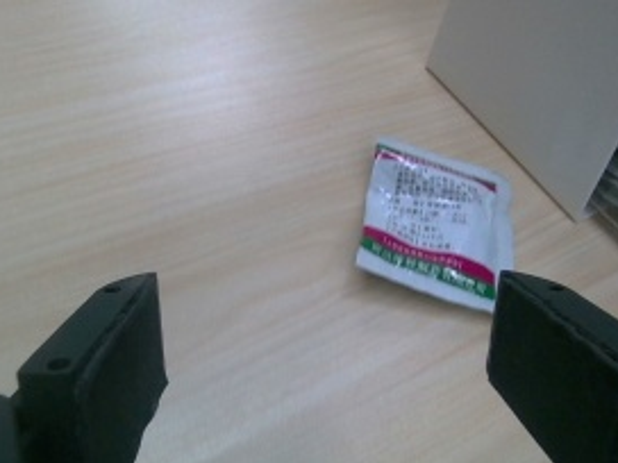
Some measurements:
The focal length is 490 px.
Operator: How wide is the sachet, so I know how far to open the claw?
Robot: 2.7 inches
